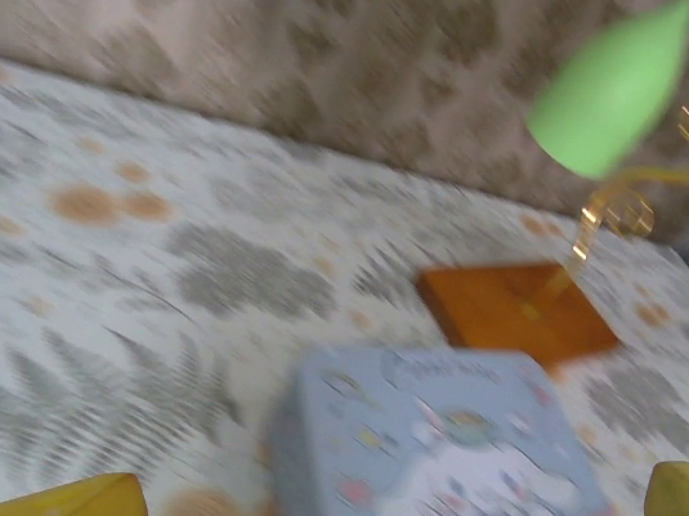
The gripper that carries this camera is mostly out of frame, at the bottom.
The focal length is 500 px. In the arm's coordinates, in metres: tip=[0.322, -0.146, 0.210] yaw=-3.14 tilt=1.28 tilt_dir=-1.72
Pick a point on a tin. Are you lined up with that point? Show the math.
Tin: at (438, 476)
Spot straight below the gripper: below the image
Error right in the image ≈ 0.085 m
Error up in the image ≈ 0.077 m
Image right, in the arm's axes = (cos(yaw), sin(yaw)) = (cos(-3.14), sin(-3.14)) = (-1.000, -0.002)
Image up, in the arm's axes = (-sin(yaw), cos(yaw)) = (0.002, -1.000)
Move = error right · image right + error up · image up = 0.085 · (-1.000, -0.002) + 0.077 · (0.002, -1.000) = (-0.085, -0.077) m
Target = tip + move = (0.322, -0.146) + (-0.085, -0.077) = (0.237, -0.223) m
Length of the move = √((-0.085)² + (-0.077)²) = 0.115 m
Lined up (within 0.02 m)? 0.115 ≥ 0.02, so no
